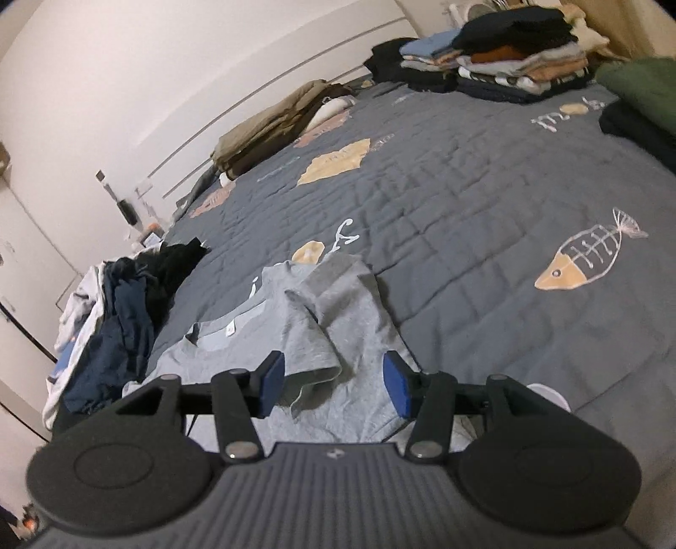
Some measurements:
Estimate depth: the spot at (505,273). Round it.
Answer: I'd say 26 centimeters.
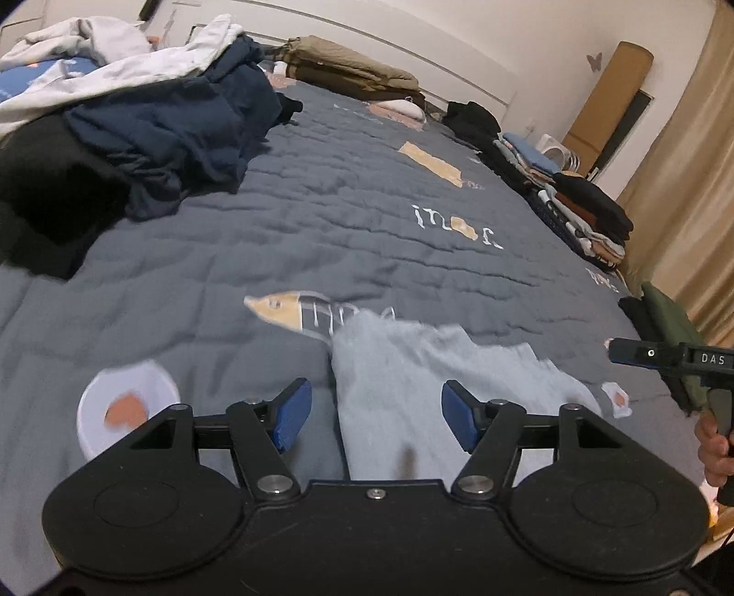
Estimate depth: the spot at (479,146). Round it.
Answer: I'd say 133 centimeters.
